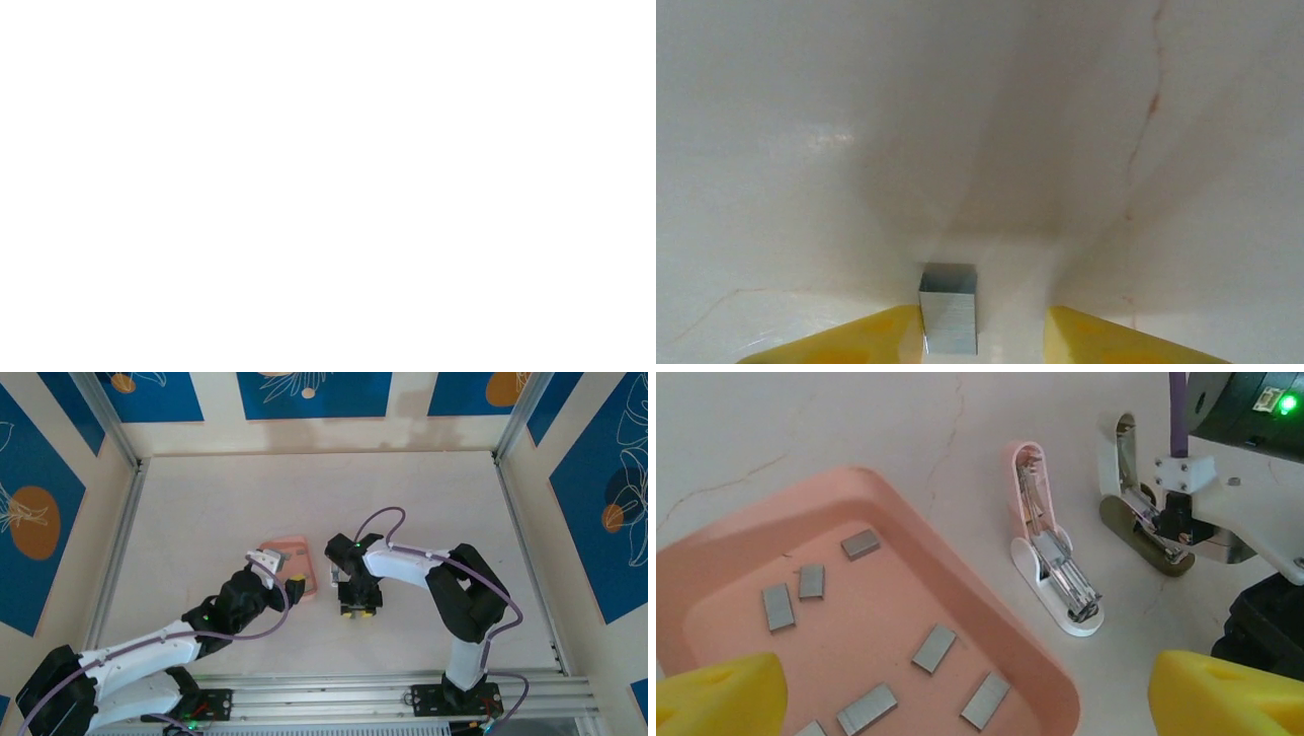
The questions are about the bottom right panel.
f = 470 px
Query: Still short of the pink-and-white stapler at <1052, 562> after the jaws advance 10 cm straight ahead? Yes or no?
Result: Yes.
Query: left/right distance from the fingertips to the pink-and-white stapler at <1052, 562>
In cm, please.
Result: 4.9 cm to the right.
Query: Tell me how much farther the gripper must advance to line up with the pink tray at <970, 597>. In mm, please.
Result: 121 mm.
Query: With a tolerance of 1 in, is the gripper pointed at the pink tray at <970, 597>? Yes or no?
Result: No.
